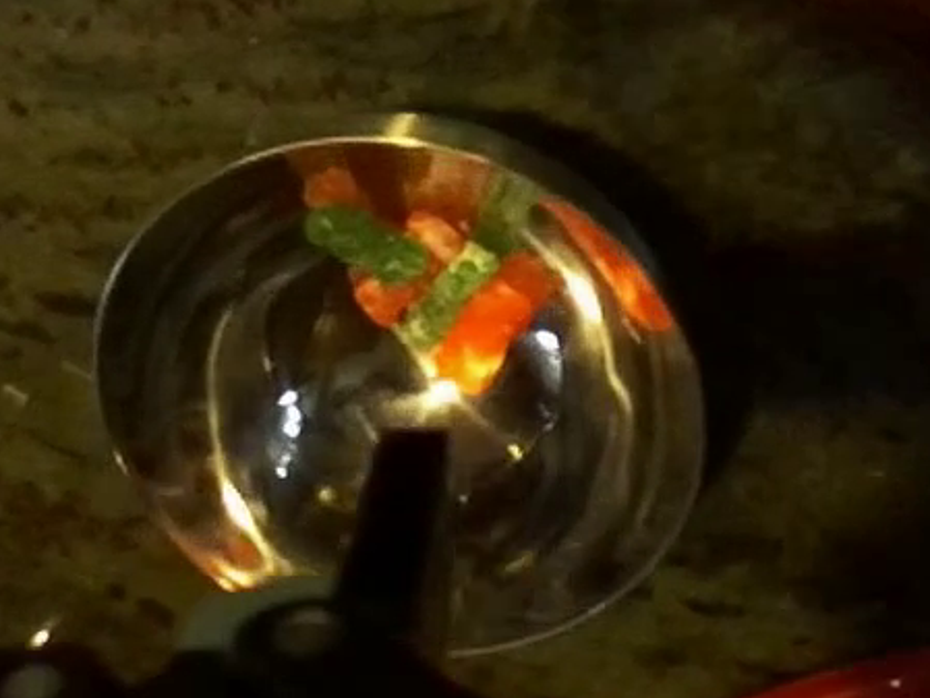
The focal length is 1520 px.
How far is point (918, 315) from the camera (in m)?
0.351
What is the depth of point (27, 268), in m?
0.363
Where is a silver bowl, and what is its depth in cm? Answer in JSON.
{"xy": [255, 382], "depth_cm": 32.6}
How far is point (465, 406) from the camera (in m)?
0.336
